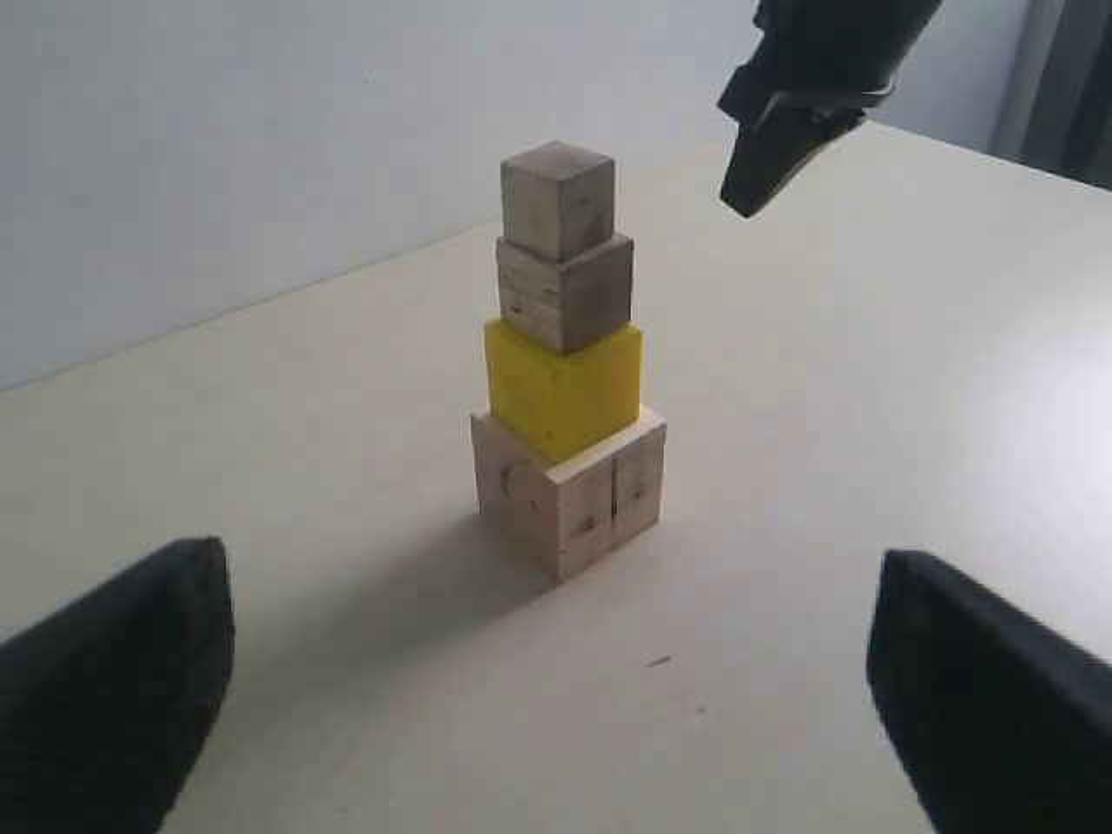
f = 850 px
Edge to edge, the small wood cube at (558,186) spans 2.1 inches.
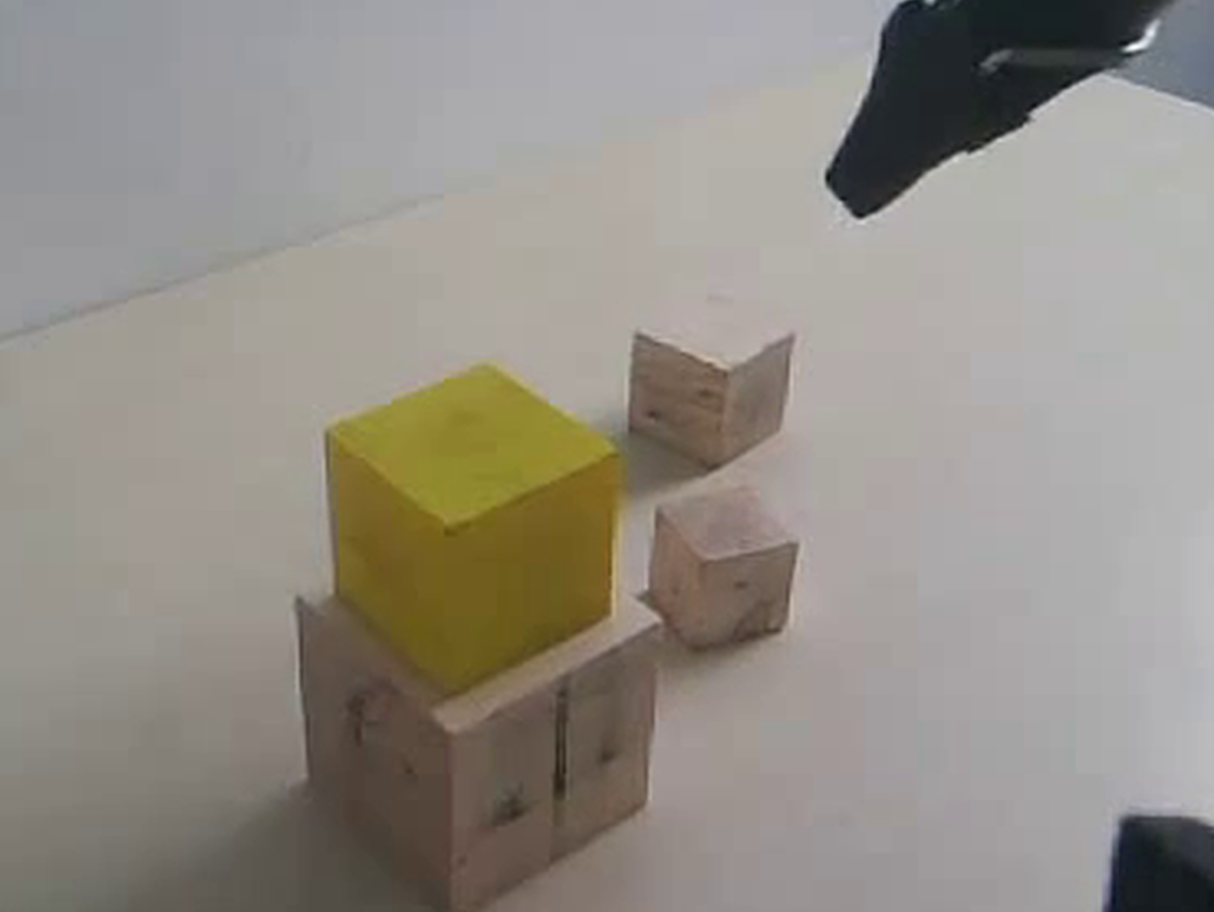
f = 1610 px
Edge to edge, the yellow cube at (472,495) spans 3.6 inches.
